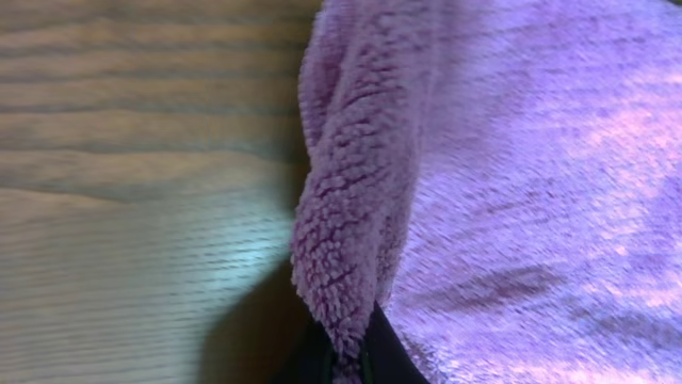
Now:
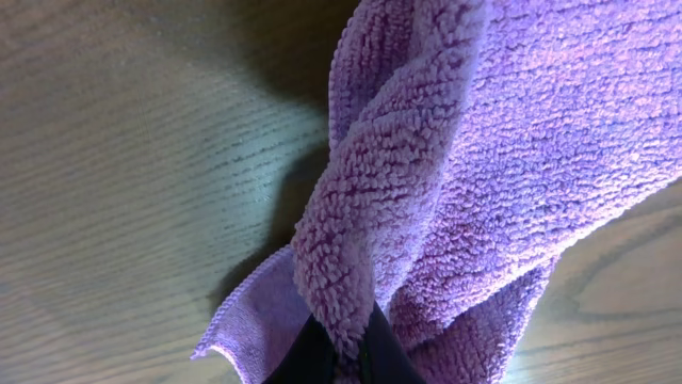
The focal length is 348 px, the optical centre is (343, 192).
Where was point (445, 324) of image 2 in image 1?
out of view
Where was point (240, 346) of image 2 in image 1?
out of view
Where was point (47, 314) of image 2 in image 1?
out of view
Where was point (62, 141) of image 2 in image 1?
[220, 297]
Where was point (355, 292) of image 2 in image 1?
on the gripper
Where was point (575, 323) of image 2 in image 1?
out of view
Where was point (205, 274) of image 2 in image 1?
out of view
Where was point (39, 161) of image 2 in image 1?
[190, 308]
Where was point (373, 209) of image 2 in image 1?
moved
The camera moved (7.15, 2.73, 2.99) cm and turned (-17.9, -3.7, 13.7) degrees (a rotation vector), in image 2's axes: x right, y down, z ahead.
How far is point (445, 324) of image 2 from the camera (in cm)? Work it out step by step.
Match in image 1: out of view, so can't triangulate
Depth by eye ≈ 14.1 cm
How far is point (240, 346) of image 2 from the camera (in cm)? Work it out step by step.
Match in image 1: out of view, so can't triangulate
Depth by eye ≈ 16.7 cm
